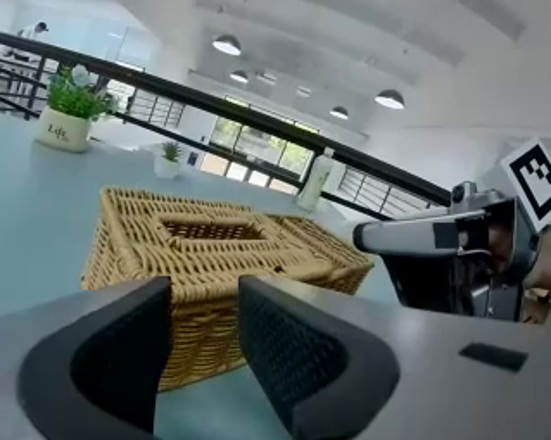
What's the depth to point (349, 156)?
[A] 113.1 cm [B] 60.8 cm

A

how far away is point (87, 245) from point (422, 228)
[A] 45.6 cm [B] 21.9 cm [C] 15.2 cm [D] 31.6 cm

D

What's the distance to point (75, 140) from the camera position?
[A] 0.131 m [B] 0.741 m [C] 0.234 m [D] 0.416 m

D

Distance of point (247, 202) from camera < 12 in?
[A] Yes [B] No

B

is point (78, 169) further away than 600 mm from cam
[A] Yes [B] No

B

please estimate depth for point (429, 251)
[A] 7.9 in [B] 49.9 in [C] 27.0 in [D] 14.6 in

A

